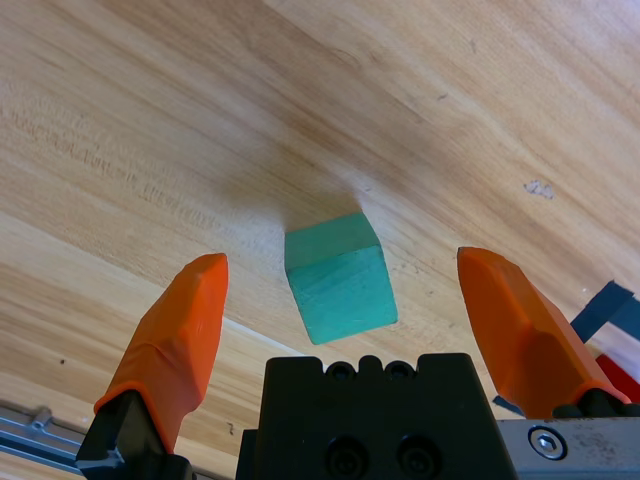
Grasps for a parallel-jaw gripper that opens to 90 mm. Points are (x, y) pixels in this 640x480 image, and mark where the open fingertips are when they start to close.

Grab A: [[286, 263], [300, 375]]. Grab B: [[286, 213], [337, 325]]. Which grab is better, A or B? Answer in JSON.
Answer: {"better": "B", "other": "finger_hits_object"}

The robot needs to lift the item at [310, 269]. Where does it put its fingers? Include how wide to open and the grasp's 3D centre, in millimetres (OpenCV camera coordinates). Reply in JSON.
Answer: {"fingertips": [[274, 283], [398, 247]], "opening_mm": 63, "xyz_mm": [9, 11, 194]}

